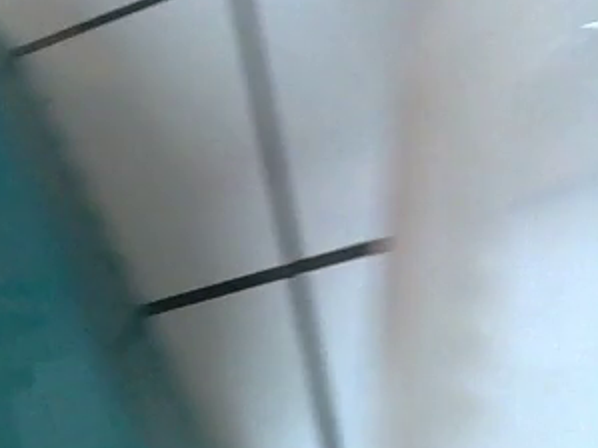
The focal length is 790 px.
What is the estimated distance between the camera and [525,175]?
0.665 ft

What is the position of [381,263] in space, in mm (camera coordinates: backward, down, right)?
(-209, 10, 22)

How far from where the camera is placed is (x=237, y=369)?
0.707ft

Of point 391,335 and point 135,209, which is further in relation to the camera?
point 135,209

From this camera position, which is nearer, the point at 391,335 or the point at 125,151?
the point at 391,335

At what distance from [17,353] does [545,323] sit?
153mm

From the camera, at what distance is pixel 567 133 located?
203 millimetres

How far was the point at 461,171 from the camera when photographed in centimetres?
20.8

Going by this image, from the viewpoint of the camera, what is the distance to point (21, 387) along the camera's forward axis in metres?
0.235

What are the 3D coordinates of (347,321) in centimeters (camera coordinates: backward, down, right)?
(-20.9, 2.6, 1.3)

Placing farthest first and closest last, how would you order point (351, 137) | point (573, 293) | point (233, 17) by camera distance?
point (233, 17)
point (351, 137)
point (573, 293)

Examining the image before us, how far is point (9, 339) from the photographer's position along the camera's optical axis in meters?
0.240

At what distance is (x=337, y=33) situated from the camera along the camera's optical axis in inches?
9.02

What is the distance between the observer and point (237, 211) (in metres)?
0.227

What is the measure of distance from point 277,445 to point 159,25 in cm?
13.3

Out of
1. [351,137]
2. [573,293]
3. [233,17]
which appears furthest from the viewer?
[233,17]

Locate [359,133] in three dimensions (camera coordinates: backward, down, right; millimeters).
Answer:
(-220, -25, 17)

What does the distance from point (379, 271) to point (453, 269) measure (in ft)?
0.064

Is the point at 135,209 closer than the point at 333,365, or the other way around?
the point at 333,365

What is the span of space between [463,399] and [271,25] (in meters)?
0.121

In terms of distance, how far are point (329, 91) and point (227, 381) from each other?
86 millimetres

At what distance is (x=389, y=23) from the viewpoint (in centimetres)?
22.4

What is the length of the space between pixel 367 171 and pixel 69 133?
9.8 cm
